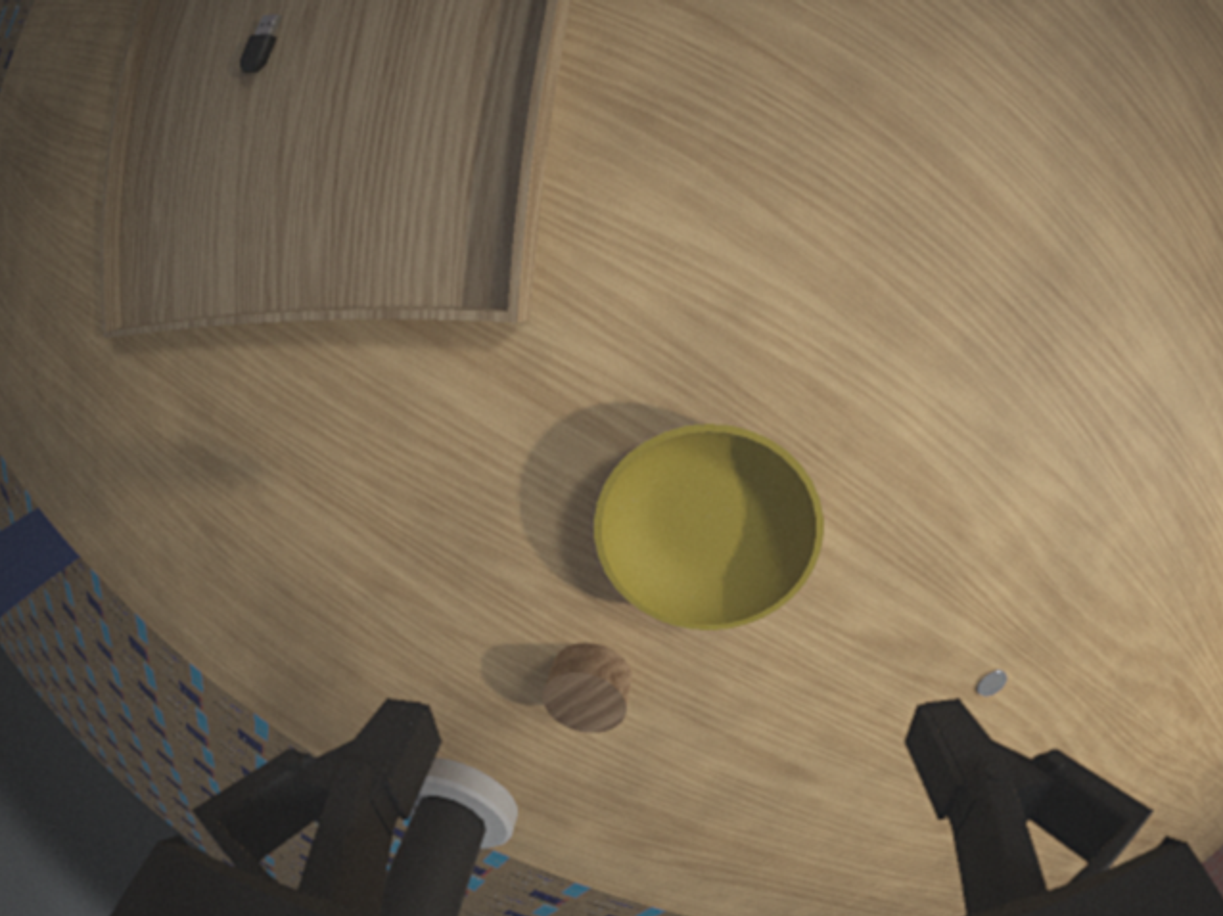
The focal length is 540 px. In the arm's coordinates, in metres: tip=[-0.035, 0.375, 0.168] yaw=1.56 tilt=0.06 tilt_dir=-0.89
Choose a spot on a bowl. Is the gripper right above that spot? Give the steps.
Bowl: at (708, 527)
Going straight down, the gripper lands at: (688, 489)
Offset right in the picture ≈ 0.008 m
Offset up in the picture ≈ -0.018 m
Picture right, in the arm's axes = (cos(yaw), sin(yaw)) = (cos(1.56), sin(1.56)) = (0.011, 1.000)
Picture up, in the arm's axes = (-sin(yaw), cos(yaw)) = (-1.000, 0.011)
Move = offset right × picture right + offset up × picture up = 0.008 × (0.011, 1.000) + (-0.018) × (-1.000, 0.011) = (0.018, 0.008) m
New position = tip + move = (-0.035, 0.375) + (0.018, 0.008) = (-0.017, 0.383) m
Length of the move = √(0.018² + 0.008²) = 0.01970 m
Lined up (within 0.02 m)? 0.01970 < 0.02, so yes
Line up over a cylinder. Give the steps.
Cylinder: at (587, 688)
Going straight down, the gripper lands at: (688, 489)
Offset right in the picture ≈ -0.047 m
Offset up in the picture ≈ -0.097 m
Picture right, in the arm's axes = (cos(yaw), sin(yaw)) = (cos(1.56), sin(1.56)) = (0.011, 1.000)
Picture up, in the arm's axes = (-sin(yaw), cos(yaw)) = (-1.000, 0.011)
Move = offset right × picture right + offset up × picture up = -0.047 × (0.011, 1.000) + (-0.097) × (-1.000, 0.011) = (0.096, -0.048) m
New position = tip + move = (-0.035, 0.375) + (0.096, -0.048) = (0.061, 0.327) m
Length of the move = √(0.096² + (-0.048)²) = 0.107 m
Already lined up (within 0.02 m)? 0.107 ≥ 0.02, so no
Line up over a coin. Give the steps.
Coin: at (992, 683)
Going straight down, the gripper lands at: (688, 489)
Offset right in the picture ≈ 0.181 m
Offset up in the picture ≈ -0.117 m
Picture right, in the arm's axes = (cos(yaw), sin(yaw)) = (cos(1.56), sin(1.56)) = (0.011, 1.000)
Picture up, in the arm's axes = (-sin(yaw), cos(yaw)) = (-1.000, 0.011)
Move = offset right × picture right + offset up × picture up = 0.181 × (0.011, 1.000) + (-0.117) × (-1.000, 0.011) = (0.119, 0.180) m
New position = tip + move = (-0.035, 0.375) + (0.119, 0.180) = (0.084, 0.555) m
Length of the move = √(0.119² + 0.180²) = 0.216 m
Already lined up (within 0.02 m)? 0.216 ≥ 0.02, so no
